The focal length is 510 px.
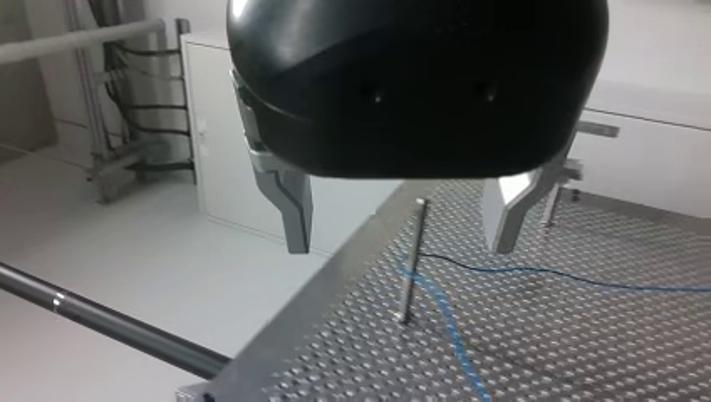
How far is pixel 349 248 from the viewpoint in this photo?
707 mm

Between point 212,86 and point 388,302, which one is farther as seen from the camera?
point 212,86

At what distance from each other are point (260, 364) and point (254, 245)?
55.90 inches

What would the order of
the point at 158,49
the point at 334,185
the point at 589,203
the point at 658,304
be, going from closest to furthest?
1. the point at 658,304
2. the point at 589,203
3. the point at 334,185
4. the point at 158,49

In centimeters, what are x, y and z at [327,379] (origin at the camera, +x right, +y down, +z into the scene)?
(-3.3, 16.0, 50.1)

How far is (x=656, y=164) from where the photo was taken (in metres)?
1.257

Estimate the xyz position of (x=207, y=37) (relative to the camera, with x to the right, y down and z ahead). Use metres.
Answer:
(-0.523, -0.609, 1.734)

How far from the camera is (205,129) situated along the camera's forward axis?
184.0cm

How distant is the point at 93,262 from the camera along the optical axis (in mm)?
1755

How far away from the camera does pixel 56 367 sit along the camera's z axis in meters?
1.389

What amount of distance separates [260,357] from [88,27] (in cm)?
178.7

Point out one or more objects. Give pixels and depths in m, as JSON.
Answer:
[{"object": "thin upright post", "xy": [411, 260], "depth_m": 0.542}]

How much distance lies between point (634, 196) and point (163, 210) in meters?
1.692

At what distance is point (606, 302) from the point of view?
639 millimetres

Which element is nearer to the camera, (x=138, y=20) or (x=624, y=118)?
(x=624, y=118)

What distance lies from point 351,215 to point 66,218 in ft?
3.748

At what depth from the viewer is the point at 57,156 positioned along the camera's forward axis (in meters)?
2.461

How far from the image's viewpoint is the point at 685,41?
1338 millimetres
